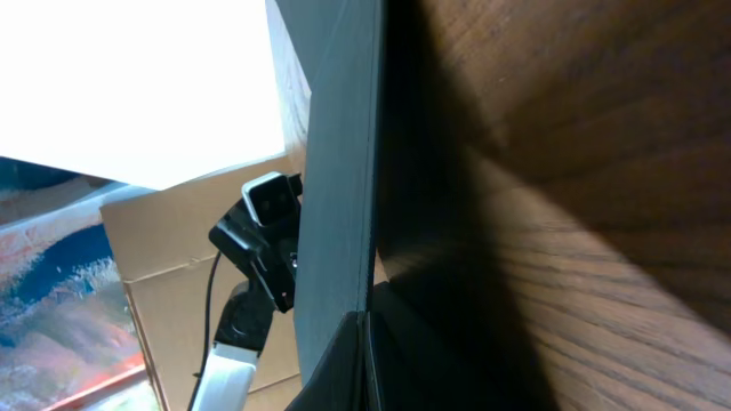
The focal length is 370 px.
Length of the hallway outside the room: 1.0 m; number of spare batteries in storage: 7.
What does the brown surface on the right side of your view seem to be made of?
It seems to be made of wood, with visible grain.
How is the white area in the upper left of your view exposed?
Overexposed, washed out to white
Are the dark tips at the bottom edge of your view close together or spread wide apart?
They are close together.
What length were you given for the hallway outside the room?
1.0 m
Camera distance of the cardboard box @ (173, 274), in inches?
38.9
